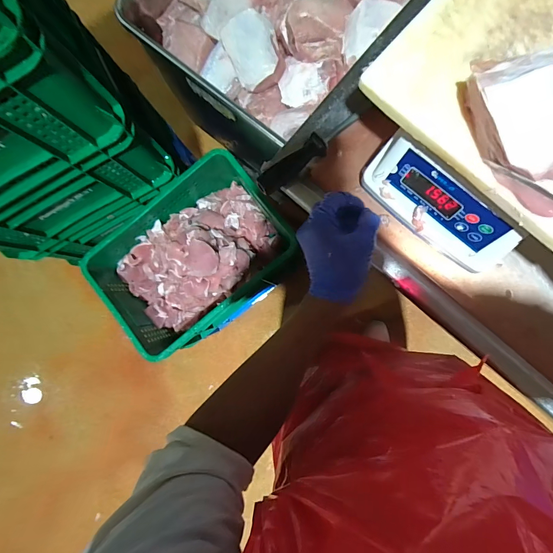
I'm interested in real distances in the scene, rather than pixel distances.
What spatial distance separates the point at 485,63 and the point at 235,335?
4.100 feet

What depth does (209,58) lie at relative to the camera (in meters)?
0.840

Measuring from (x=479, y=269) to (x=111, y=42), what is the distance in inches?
67.84

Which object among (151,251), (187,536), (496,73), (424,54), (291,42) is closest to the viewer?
(187,536)

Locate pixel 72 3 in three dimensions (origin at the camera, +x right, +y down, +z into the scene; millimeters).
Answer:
(-799, -1069, 1356)

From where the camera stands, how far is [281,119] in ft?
2.559

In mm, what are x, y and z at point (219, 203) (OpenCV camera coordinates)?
(-187, -237, 1125)

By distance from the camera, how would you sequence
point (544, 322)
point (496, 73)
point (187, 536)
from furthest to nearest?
point (544, 322) → point (496, 73) → point (187, 536)

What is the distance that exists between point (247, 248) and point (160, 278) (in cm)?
29.2

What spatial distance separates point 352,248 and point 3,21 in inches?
20.36

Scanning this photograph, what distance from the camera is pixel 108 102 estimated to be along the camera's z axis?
0.675 m

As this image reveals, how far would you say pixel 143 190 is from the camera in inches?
38.56

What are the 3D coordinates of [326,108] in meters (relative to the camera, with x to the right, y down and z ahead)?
(0.082, -0.276, 0.567)

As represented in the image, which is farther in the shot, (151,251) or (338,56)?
(151,251)

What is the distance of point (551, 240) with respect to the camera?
0.375 metres

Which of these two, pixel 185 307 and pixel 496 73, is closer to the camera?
pixel 496 73

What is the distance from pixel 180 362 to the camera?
144.6 cm

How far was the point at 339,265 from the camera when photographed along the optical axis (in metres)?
0.379

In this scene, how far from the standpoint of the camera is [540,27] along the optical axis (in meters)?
0.385

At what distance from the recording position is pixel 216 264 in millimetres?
984

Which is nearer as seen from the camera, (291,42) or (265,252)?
(291,42)

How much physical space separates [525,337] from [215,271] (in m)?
0.740

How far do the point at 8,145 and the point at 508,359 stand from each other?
918 millimetres
